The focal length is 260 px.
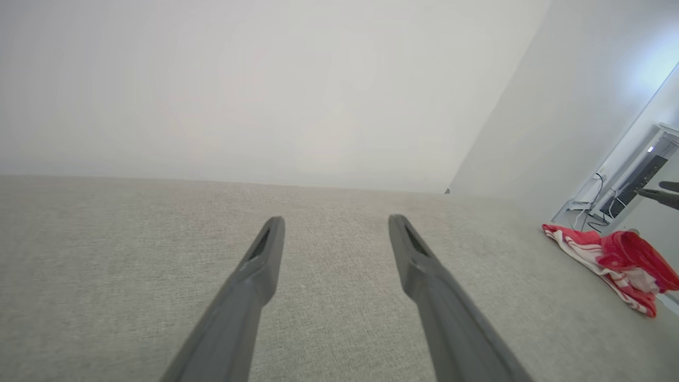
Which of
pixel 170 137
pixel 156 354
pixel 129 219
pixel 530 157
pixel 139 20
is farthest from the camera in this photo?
pixel 530 157

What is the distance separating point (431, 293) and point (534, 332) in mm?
263

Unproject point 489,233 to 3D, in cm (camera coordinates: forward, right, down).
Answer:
(39.0, 22.6, 8.1)

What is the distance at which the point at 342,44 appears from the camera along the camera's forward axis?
0.434 metres

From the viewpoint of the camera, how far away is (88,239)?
0.691 feet

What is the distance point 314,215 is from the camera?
1.031 ft

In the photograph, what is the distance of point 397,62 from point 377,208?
0.966ft

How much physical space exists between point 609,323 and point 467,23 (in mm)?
528

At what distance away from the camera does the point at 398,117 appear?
0.558m

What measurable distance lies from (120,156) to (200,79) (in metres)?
0.174

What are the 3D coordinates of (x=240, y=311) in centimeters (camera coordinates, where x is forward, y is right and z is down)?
(6.3, -2.5, 3.2)

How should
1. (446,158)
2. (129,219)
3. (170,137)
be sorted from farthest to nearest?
1. (446,158)
2. (170,137)
3. (129,219)

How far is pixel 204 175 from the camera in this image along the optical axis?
45.6cm

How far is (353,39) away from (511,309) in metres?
0.435

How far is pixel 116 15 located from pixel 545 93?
0.933m

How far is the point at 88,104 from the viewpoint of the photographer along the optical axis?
345 millimetres

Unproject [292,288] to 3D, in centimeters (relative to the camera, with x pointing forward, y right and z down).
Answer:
(21.5, -3.9, 9.0)

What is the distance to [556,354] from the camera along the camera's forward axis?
22.3cm

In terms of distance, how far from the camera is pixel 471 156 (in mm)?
725

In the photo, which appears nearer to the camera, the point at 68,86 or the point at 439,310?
the point at 439,310

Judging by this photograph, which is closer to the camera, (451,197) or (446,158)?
(451,197)

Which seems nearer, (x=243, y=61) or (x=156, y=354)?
(x=156, y=354)

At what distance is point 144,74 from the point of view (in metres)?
0.353
